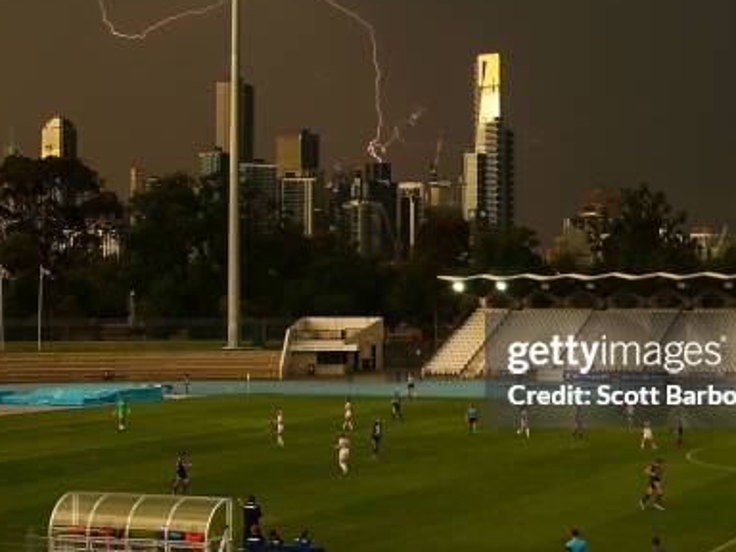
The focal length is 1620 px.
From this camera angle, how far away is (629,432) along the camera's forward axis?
238 feet

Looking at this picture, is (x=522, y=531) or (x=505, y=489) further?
(x=505, y=489)

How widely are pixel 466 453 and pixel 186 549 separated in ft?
92.4

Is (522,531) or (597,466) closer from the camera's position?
(522,531)

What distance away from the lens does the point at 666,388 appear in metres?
75.0

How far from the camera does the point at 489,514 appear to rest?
152ft

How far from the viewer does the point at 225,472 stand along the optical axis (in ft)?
189

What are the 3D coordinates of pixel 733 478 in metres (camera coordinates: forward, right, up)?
(54.54, 12.30, -6.81)

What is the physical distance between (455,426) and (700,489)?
2573 cm

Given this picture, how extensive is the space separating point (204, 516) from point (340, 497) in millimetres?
14234

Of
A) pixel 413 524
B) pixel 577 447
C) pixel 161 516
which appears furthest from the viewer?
pixel 577 447

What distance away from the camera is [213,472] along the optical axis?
5754cm

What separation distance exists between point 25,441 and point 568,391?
85.1ft

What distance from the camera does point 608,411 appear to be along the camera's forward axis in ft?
248

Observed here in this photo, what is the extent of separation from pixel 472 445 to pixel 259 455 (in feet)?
29.9

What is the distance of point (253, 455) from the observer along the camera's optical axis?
6350cm

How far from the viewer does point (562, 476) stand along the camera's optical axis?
55673 mm

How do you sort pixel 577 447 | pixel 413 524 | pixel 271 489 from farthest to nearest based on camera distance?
1. pixel 577 447
2. pixel 271 489
3. pixel 413 524

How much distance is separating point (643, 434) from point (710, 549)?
95.3ft

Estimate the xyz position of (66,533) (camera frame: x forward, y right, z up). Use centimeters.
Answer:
(3722, -692, -591)

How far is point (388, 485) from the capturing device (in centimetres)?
5315

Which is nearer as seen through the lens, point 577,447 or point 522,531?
point 522,531

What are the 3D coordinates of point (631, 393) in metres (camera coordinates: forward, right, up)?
(74.74, 12.17, -5.44)
